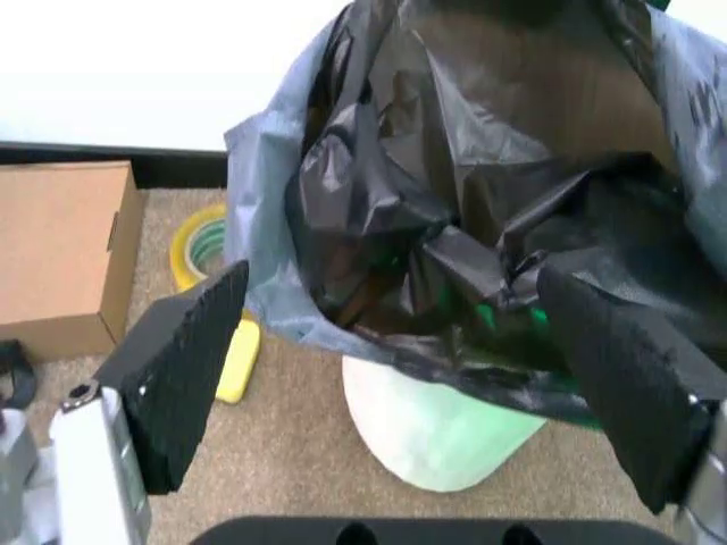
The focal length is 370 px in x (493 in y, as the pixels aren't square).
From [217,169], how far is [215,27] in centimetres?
16.1

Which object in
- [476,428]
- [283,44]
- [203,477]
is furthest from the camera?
[283,44]

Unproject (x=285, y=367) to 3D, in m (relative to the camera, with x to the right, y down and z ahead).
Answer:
(-0.091, 0.083, 0.447)

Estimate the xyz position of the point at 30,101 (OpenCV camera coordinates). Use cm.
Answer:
(-42.0, -16.6, 46.5)

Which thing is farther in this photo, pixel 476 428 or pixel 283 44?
pixel 283 44

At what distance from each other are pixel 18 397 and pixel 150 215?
9.12 inches

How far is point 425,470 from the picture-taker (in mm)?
356

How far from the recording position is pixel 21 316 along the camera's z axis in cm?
37.2

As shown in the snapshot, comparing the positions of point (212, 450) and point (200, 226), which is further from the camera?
point (200, 226)

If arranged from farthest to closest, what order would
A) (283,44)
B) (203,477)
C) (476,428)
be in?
(283,44) > (203,477) > (476,428)

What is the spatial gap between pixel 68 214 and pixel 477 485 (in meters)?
0.530

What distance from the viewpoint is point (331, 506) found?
1.225ft

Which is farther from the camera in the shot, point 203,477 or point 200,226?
point 200,226

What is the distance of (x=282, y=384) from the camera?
0.435 m

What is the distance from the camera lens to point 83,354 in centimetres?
41.4

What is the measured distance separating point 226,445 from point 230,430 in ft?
0.041

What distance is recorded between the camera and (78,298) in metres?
0.391

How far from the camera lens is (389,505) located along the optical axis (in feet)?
1.252

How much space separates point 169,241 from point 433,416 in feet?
1.357

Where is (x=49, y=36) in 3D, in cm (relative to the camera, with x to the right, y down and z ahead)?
(-36.2, -20.8, 42.6)

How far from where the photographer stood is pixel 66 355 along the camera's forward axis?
409 mm

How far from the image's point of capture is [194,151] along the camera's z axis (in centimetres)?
54.0

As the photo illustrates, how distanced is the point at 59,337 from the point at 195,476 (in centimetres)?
18.8
